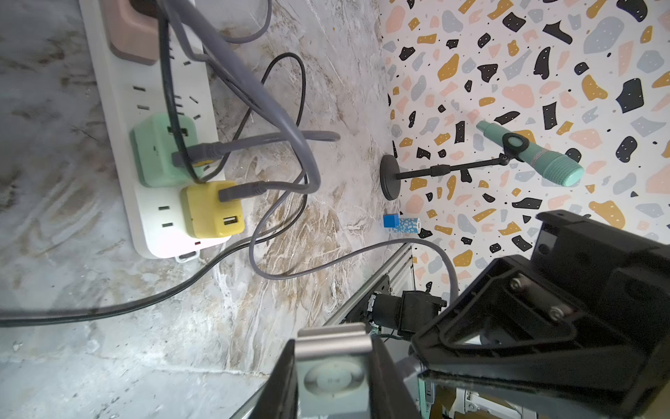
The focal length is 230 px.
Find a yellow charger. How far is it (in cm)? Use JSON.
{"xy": [215, 219], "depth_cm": 17.3}
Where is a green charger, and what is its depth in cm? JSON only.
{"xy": [152, 138], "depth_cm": 14.7}
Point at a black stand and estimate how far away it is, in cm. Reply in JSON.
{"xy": [392, 176], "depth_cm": 63.1}
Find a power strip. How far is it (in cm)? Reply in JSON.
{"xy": [129, 82], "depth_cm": 17.0}
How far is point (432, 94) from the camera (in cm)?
66.4
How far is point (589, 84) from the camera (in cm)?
51.3
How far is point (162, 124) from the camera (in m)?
0.147
